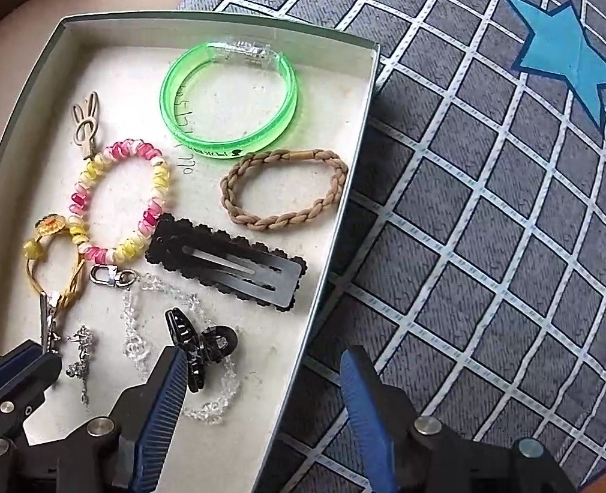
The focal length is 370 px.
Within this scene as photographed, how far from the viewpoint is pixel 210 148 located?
0.590 feet

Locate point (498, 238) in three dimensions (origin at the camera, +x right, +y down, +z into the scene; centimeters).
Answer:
(11.1, -0.6, 18.8)

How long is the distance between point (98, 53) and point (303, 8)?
5.74 inches

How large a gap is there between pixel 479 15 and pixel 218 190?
22.2 centimetres

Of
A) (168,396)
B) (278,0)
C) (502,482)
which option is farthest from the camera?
(278,0)

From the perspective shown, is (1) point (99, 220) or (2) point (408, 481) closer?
(2) point (408, 481)

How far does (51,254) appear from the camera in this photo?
0.19 metres

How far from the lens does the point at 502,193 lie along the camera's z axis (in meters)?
0.19

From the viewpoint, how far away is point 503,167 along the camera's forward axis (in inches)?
7.55

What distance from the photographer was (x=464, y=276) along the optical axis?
186 mm

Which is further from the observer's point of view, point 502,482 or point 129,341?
point 129,341

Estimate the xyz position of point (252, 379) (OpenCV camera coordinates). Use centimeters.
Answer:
(-2.5, 6.8, 18.0)

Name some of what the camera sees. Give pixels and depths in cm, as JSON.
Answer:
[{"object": "worktop", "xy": [512, 213], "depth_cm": 19.0}]

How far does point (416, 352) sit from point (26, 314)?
0.785 ft

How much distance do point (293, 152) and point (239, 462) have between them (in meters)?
0.17

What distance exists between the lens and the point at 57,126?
0.661ft

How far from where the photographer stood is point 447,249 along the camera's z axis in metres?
0.19

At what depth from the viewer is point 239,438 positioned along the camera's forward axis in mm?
176
